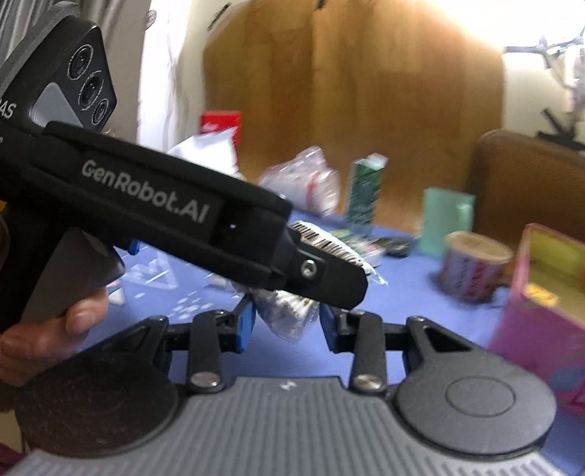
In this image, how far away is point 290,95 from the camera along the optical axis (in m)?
0.586

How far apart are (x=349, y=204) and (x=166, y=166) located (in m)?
0.406

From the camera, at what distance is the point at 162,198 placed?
61 mm

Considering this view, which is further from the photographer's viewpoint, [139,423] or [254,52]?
[254,52]

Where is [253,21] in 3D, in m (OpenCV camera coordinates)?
(-0.098, -0.561, 0.549)

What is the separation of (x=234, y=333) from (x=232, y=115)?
0.550 metres

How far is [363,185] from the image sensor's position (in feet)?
1.401

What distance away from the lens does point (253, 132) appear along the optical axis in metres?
0.667

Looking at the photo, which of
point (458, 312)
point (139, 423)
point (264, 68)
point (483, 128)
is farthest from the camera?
point (264, 68)

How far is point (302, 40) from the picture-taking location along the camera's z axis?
20.45 inches

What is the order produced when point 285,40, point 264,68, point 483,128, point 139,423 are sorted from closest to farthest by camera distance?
point 139,423
point 483,128
point 285,40
point 264,68

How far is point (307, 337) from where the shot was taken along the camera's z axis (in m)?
0.206

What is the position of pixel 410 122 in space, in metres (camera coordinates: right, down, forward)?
(0.234, -0.227, 0.475)

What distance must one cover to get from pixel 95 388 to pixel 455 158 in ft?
1.885

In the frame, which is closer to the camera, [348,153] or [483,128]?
[483,128]

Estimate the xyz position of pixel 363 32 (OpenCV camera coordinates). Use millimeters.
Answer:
(153, -433, 451)

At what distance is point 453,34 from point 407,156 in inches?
11.31

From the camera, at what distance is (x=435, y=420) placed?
0.133 ft

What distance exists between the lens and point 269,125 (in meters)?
0.640

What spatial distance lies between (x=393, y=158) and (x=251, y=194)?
1.723ft

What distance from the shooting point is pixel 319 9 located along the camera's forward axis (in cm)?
47.1

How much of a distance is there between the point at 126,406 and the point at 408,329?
8.7 cm

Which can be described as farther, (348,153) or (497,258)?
(348,153)
